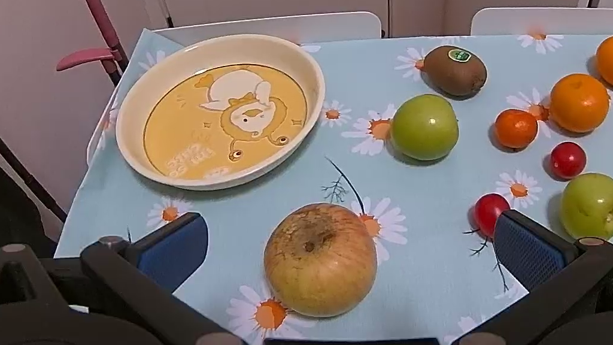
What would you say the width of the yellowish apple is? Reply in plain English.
A grasp on the yellowish apple requires a jaw opening of about 7.0 cm.

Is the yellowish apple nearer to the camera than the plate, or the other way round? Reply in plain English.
For the plate versus the yellowish apple, closer to the camera is the yellowish apple.

